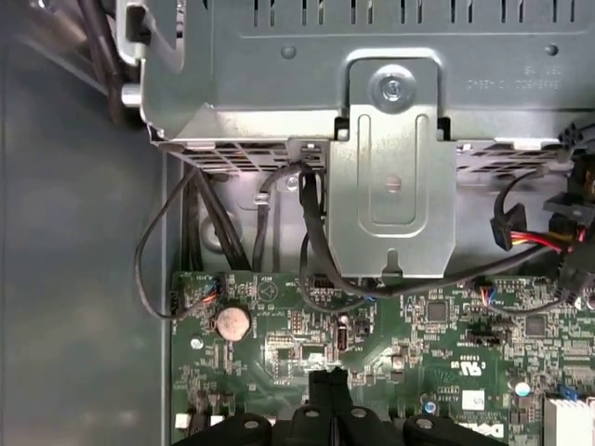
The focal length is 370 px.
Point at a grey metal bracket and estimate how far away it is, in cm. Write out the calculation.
Pixel: (393, 172)
Edges: (391, 59), (391, 250)
Span in pixels = 250 - 59 = 191 px
Physical span ≈ 7.3 cm
Distance = focal length * physical span / span in pixels = 370 * 7.3 / 191 = 14.1 cm
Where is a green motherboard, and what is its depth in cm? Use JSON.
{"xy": [416, 352], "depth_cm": 22.2}
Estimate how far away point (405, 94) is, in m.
0.139
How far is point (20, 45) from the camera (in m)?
0.114
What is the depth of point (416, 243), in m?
0.141
